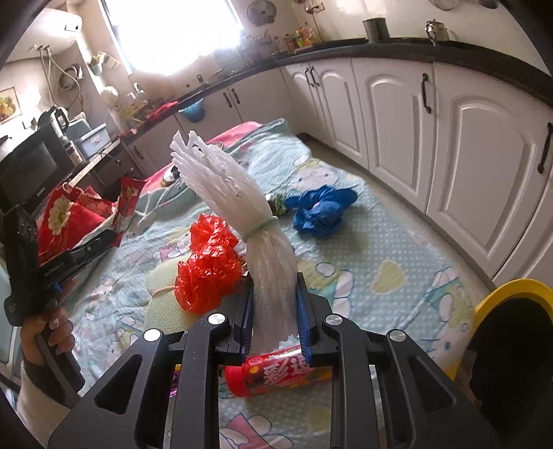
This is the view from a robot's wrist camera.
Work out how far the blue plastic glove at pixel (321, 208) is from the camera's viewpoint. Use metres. 0.226 metres
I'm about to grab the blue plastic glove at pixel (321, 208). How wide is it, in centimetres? 7.8 centimetres
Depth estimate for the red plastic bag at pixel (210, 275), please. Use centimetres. 18.0 centimetres
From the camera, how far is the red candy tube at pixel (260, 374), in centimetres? 12.9 centimetres
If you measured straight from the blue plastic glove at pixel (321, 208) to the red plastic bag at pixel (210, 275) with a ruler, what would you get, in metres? 0.134 metres
